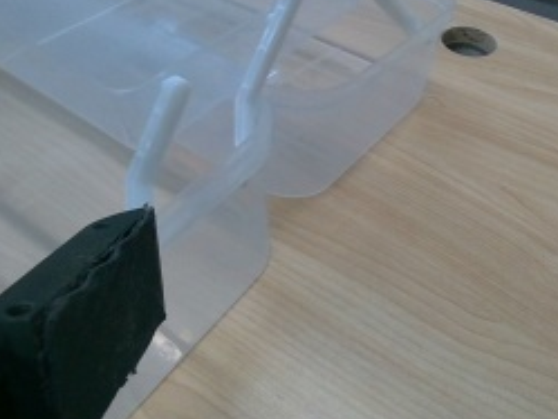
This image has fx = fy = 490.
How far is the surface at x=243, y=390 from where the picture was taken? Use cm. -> 24cm
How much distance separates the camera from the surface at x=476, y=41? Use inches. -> 16in
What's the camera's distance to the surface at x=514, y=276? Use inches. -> 10in
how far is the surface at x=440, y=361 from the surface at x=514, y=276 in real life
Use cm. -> 7cm
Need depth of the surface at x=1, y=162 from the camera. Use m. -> 0.35m
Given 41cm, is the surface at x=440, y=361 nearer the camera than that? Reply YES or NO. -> YES
